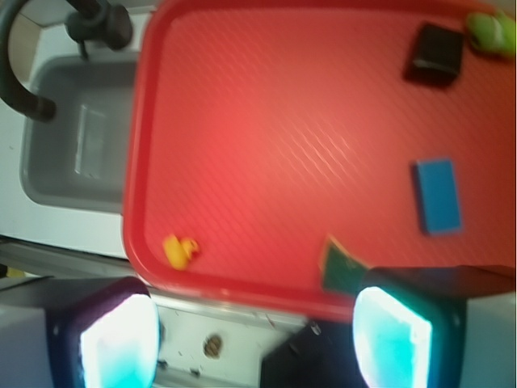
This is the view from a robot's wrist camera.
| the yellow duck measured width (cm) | 3.1 |
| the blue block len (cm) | 6.6 |
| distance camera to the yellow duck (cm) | 25.3 |
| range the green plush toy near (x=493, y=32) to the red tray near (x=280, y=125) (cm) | 22.3 |
